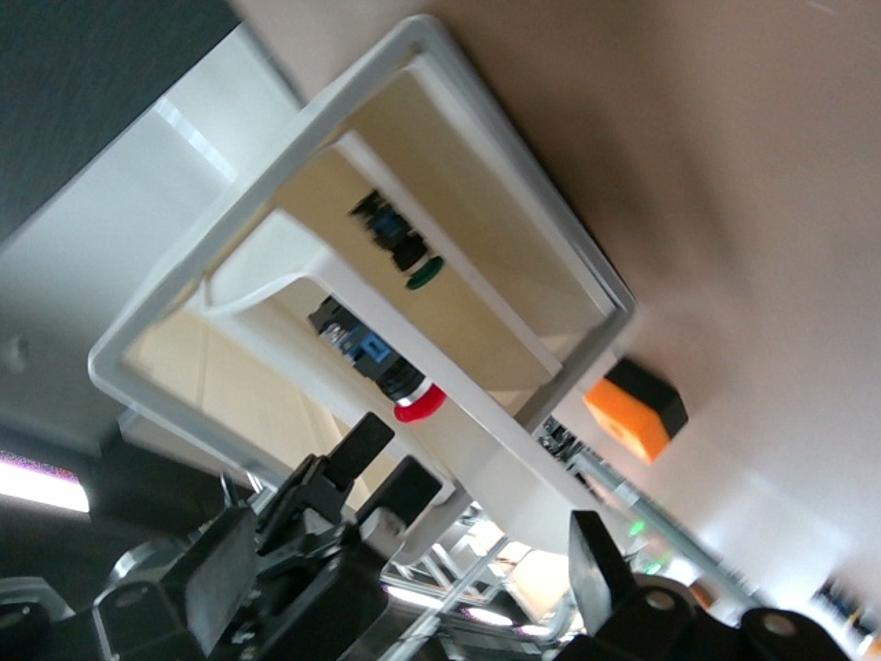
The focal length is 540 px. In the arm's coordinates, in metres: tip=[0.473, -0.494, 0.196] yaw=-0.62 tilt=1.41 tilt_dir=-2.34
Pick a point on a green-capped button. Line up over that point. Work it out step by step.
Green-capped button: pixel (423, 273)
Spot straight below the gripper: (806, 89)
Offset right in the image ≈ -0.101 m
Offset up in the image ≈ -0.229 m
Image right, in the arm's axes = (cos(yaw), sin(yaw)) = (cos(-0.62), sin(-0.62)) = (0.814, -0.581)
Image up, in the arm's axes = (-sin(yaw), cos(yaw)) = (0.581, 0.814)
Move = offset right × image right + offset up × image up = -0.101 × (0.814, -0.581) + (-0.229) × (0.581, 0.814) = (-0.215, -0.128) m
Goal = tip + move = (0.473, -0.494) + (-0.215, -0.128) = (0.258, -0.622) m
Length of the move = √((-0.215)² + (-0.128)²) = 0.250 m
Lined up before the move (within 0.02 m)? 0.250 ≥ 0.02, so no
